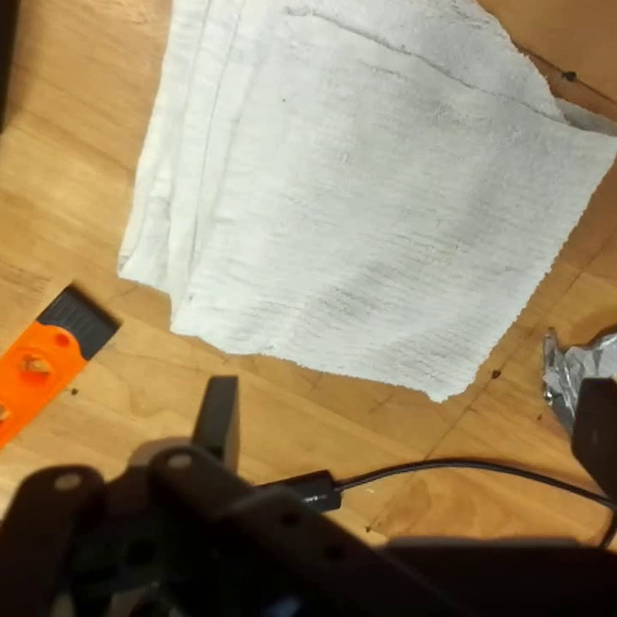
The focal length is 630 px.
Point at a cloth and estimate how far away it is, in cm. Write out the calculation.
Pixel: (369, 174)
Endpoints: (147, 131), (571, 228)
Span in pixels = sqrt((571 - 147)**2 + (228 - 131)**2) = 435 px
True span ~ 22.6 cm
Depth = focal length * true span / span in pixels = 630 * 22.6 / 435 = 32.7 cm
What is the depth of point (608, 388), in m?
0.15
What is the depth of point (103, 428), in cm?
43.9
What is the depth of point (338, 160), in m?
0.32
